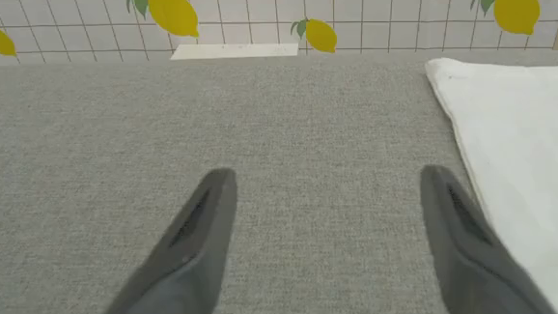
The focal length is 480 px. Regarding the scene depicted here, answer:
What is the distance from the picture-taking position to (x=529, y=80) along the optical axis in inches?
11.00

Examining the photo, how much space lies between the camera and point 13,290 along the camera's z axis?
190 mm

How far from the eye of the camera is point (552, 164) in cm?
21.5

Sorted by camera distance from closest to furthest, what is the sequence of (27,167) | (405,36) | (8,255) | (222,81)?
(8,255) → (27,167) → (222,81) → (405,36)

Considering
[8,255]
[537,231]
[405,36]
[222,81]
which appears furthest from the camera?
[405,36]

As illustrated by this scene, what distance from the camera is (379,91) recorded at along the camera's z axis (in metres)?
0.29

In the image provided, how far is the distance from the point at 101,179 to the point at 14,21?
79.7 cm

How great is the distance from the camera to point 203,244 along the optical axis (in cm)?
9.4

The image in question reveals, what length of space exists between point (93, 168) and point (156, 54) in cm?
69.5

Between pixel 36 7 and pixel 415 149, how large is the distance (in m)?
0.84

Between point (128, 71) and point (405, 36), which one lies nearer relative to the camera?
point (128, 71)

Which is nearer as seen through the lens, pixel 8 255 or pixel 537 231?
pixel 537 231

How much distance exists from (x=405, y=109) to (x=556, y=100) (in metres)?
0.09

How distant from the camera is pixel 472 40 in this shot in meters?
0.82

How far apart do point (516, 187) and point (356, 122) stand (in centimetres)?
9.1

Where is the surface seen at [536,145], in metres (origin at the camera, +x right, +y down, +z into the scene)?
(0.127, -0.006, 0.228)

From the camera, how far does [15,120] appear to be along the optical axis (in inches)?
11.71

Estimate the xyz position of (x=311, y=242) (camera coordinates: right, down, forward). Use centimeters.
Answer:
(1.3, 3.5, 19.4)

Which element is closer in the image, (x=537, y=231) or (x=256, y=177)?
(x=537, y=231)

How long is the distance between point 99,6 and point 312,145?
0.74 meters

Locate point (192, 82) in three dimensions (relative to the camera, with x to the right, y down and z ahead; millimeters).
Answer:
(-57, -49, 317)

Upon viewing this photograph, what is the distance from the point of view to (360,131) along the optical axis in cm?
25.4

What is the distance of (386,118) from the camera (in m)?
0.26
